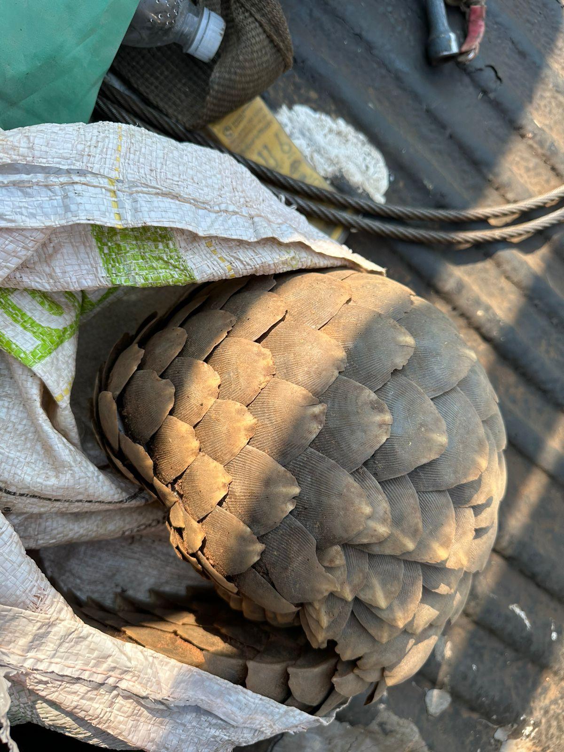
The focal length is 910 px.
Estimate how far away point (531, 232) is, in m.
0.659
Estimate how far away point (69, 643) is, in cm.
45.1
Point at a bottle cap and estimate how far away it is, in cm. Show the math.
Location: (207, 36)
Opposite edges: (198, 58), (216, 13)
Size in pixels = √((216 - 198)² + (58 - 13)²) = 48 px
True size ≈ 2.9 cm
Depth = focal length × true size / size in pixels = 910 × 2.9 / 48 = 55.0 cm
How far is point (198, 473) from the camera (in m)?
0.447
